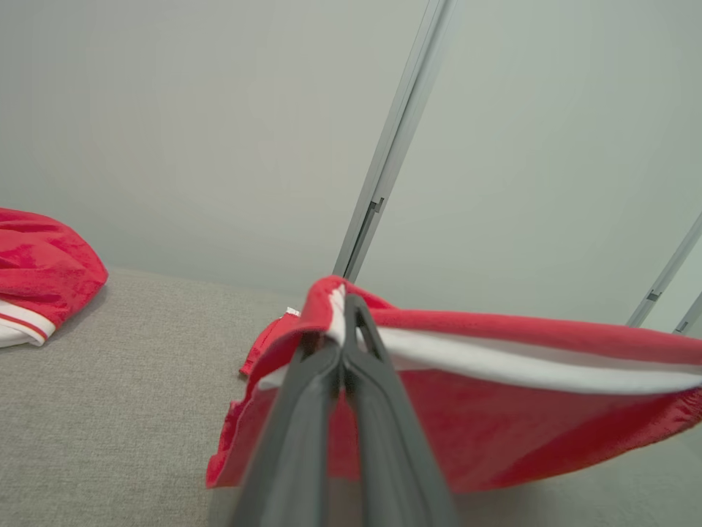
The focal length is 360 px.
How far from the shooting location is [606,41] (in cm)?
72.8

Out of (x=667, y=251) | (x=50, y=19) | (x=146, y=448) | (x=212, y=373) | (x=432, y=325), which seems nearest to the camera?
(x=432, y=325)

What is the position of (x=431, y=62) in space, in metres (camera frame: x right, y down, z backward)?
(0.149, -0.375, -0.662)

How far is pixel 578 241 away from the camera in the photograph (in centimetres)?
96.0

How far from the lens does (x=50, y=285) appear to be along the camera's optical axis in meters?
0.277

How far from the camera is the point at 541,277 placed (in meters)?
0.984

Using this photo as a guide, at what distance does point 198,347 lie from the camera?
0.329m

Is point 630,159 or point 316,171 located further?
point 630,159

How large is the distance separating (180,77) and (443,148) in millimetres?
506

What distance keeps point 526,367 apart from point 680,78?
1.094m

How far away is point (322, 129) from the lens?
664 mm

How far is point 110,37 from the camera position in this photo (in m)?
0.517

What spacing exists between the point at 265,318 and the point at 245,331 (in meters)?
0.043

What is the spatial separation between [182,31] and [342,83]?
268 millimetres

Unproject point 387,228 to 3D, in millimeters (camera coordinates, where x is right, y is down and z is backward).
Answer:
(79, -77, -798)

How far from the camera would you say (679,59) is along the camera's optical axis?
31.16 inches

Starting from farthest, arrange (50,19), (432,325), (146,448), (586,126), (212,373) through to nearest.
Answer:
(586,126) → (50,19) → (212,373) → (146,448) → (432,325)

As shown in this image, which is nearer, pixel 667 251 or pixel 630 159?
pixel 630 159

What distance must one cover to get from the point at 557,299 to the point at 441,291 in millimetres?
385

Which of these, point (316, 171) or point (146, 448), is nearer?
point (146, 448)

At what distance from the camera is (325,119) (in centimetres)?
65.8

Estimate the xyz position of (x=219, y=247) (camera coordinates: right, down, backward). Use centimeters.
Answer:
(-25.9, -3.1, -70.6)

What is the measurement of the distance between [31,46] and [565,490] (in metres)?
0.863
